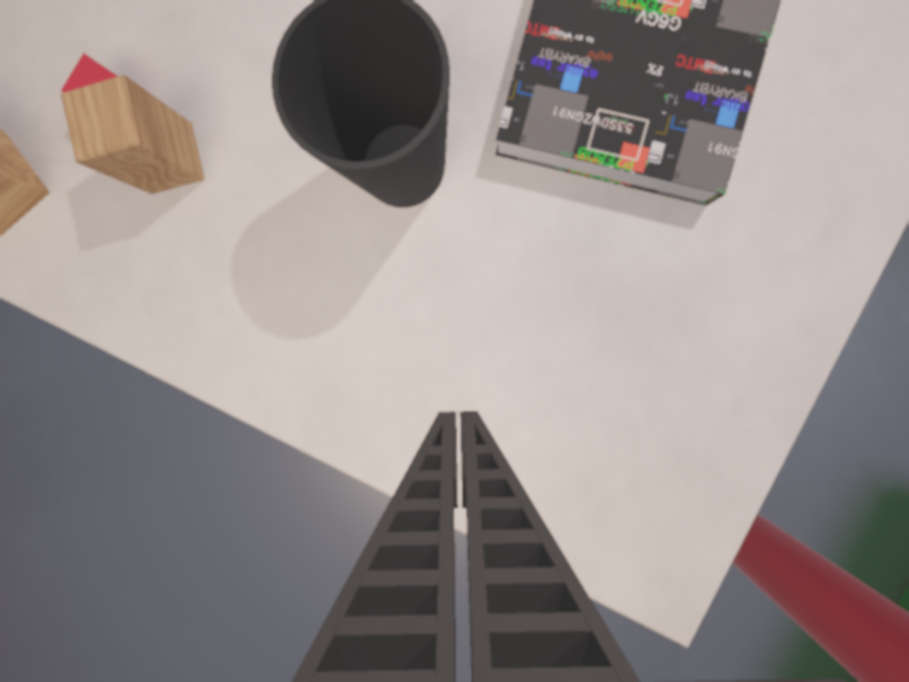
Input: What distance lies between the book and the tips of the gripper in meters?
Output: 0.226
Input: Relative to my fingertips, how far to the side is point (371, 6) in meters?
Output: 0.036 to the left
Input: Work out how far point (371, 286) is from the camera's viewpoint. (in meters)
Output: 0.280
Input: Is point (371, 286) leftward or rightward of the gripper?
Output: left
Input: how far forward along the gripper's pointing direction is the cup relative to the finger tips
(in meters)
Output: 0.182
